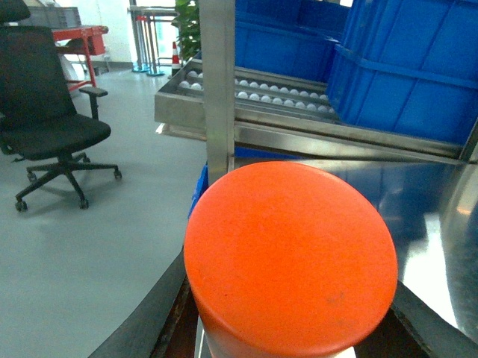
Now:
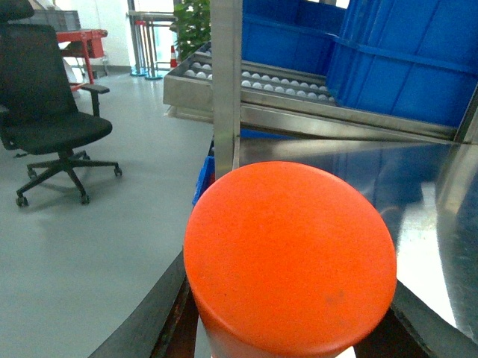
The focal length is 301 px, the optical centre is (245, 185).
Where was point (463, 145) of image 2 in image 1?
[469, 164]
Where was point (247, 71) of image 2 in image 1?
[245, 79]
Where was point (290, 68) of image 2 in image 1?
[290, 75]
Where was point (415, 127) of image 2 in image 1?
[418, 145]
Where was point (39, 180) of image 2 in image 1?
[38, 183]
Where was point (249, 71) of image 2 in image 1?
[247, 79]
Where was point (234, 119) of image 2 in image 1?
[227, 137]
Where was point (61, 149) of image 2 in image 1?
[59, 153]
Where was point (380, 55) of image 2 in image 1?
[382, 71]
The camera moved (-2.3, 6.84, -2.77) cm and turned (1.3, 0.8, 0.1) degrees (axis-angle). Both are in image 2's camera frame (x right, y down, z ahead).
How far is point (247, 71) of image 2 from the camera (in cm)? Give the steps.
In image 1: (245, 79)
Lens distortion: small
Corrected for the turn = (245, 79) rotated by (-1.3, -0.8, -0.1) degrees = (241, 87)
Disparity in y = 87 − 71 = 16 px
Pixels from centre = 87 − 185 = -98 px
Depth = (focal length × move down − pixels from centre × move ahead) ÷ disparity = (301 × 6.84 − (-98) × (-2.77)) ÷ 16 = (2058.84 − 271.46) ÷ 16 = 1787.38 ÷ 16 = 111.7 cm
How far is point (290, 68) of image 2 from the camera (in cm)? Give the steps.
In image 1: (290, 75)
Lens distortion: small
Corrected for the turn = (290, 75) rotated by (-1.3, -0.8, -0.1) degrees = (285, 83)
Disparity in y = 83 − 68 = 15 px
Pixels from centre = 83 − 185 = -102 px
Depth = (focal length × move down − pixels from centre × move ahead) ÷ disparity = (301 × 6.84 − (-102) × (-2.77)) ÷ 15 = (2058.84 − 282.54) ÷ 15 = 1776.3 ÷ 15 = 118.4 cm
